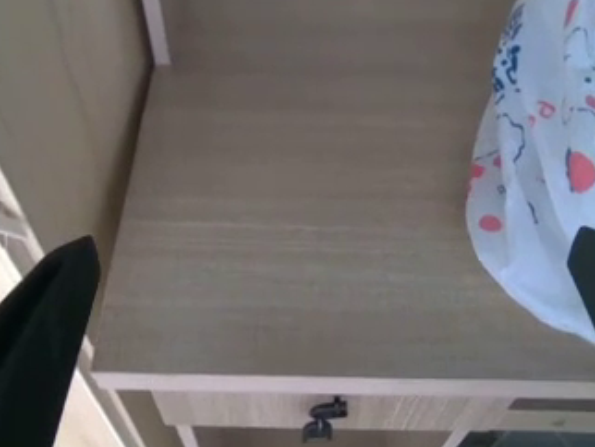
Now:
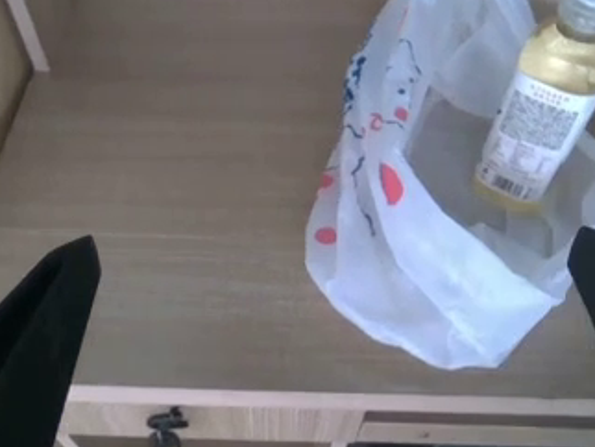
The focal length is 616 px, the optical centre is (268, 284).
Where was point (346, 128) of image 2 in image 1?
[501, 117]
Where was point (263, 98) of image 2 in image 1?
[388, 90]
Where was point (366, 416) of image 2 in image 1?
[513, 404]
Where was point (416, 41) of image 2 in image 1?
[589, 29]
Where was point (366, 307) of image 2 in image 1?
[546, 296]
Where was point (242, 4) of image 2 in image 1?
out of view
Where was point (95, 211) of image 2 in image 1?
[242, 203]
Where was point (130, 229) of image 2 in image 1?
[280, 221]
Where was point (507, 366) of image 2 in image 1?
out of view
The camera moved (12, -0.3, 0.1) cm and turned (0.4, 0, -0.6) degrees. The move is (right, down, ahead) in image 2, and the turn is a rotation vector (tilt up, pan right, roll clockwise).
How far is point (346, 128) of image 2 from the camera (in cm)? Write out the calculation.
Match in image 1: (501, 117)
Lens distortion: small
Without the rotation = (501, 117) rotated by (-0.4, 0, 0.6) degrees = (502, 124)
Shift in x = 502 - 346 = 156 px
Pixels from centre = 502 - 268 = 234 px
Depth = (focal length * move right - pixels from centre * move ahead) / shift = (616 * 12 - 234 * 0.1) / 156 = (7392 - 23.4) / 156 = 7368.6 / 156 = 47.2 cm
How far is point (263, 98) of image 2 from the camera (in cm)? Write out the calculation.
Match in image 1: (388, 90)
Lens distortion: small
Without the rotation = (388, 90) rotated by (-0.4, 0, 0.6) degrees = (390, 96)
Shift in x = 390 - 263 = 127 px
Pixels from centre = 390 - 268 = 122 px
Depth = (focal length * move right - pixels from centre * move ahead) / shift = (616 * 12 - 122 * 0.1) / 127 = (7392 - 12.2) / 127 = 7379.8 / 127 = 58.1 cm
